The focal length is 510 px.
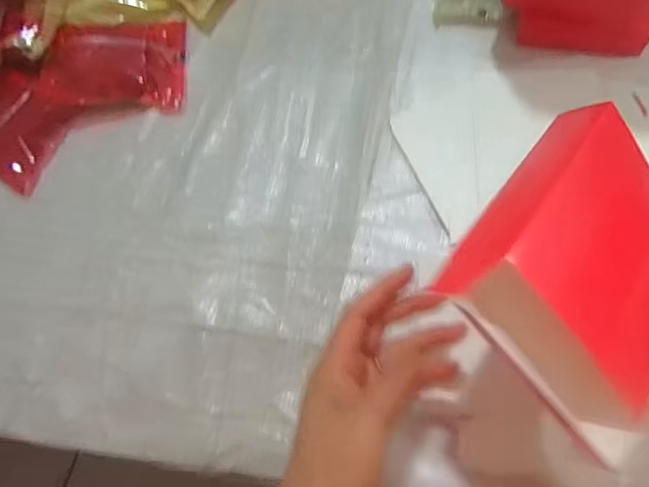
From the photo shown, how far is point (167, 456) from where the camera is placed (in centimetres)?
46.5

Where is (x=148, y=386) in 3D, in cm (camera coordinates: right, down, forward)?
(-13.6, 11.1, 47.9)

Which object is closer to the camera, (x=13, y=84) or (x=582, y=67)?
(x=582, y=67)

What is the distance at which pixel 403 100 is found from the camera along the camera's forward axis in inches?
19.43

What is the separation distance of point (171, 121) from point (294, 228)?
17.4 centimetres

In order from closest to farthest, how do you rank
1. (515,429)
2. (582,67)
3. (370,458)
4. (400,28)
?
(370,458) → (515,429) → (582,67) → (400,28)

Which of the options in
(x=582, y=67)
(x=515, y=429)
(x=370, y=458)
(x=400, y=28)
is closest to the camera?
(x=370, y=458)

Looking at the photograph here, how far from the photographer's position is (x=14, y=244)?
533 mm

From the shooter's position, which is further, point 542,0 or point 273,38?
point 273,38

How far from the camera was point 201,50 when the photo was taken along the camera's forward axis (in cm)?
54.6

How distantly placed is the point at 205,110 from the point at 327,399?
330 mm

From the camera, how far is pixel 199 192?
50.5cm

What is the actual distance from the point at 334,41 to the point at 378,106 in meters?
0.091

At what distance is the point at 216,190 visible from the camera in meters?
0.501

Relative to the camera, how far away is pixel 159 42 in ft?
1.783

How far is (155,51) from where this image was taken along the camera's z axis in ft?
1.774

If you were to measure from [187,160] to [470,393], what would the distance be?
0.332 m

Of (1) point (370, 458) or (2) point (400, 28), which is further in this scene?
(2) point (400, 28)

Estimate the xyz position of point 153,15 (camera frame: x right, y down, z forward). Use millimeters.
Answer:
(-175, -241, 558)

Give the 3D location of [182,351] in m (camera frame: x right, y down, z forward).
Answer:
(-0.111, 0.085, 0.476)

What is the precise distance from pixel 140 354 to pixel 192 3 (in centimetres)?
34.3

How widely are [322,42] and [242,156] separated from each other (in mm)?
146

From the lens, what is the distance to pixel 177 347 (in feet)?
1.568
